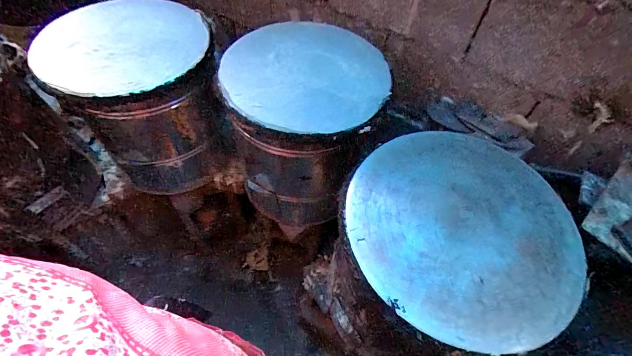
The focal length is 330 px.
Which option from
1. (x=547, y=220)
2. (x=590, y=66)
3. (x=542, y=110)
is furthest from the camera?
(x=542, y=110)

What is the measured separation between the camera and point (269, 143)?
66.7 centimetres

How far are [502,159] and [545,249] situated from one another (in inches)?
6.95

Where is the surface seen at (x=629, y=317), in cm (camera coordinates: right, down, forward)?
(53.2, 23.7, 55.2)

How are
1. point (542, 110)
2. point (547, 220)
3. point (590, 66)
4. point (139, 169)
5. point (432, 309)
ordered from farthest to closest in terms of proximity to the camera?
point (139, 169) → point (542, 110) → point (590, 66) → point (547, 220) → point (432, 309)

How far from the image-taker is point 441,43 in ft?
2.57

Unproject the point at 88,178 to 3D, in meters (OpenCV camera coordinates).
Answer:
(-0.694, 0.001, 0.990)

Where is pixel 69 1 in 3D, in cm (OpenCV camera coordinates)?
(-45.2, -32.3, 59.7)

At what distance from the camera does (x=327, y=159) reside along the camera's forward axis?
0.71 metres

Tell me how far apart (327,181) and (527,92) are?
1.677 feet

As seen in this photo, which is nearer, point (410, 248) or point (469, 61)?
point (410, 248)

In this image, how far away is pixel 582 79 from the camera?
2.276 feet

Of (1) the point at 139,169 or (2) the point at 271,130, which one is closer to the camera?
(2) the point at 271,130

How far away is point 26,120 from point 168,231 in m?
0.52

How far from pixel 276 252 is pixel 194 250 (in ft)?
1.00

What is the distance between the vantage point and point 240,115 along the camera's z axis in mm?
659

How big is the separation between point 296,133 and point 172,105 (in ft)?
1.12

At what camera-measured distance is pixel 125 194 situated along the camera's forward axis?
3.453 feet

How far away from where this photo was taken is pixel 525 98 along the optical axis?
76.7 cm

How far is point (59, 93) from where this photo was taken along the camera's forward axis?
819mm

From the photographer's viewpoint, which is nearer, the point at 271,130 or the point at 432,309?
the point at 432,309

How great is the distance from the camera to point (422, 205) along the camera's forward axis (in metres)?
0.53

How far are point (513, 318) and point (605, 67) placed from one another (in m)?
0.57
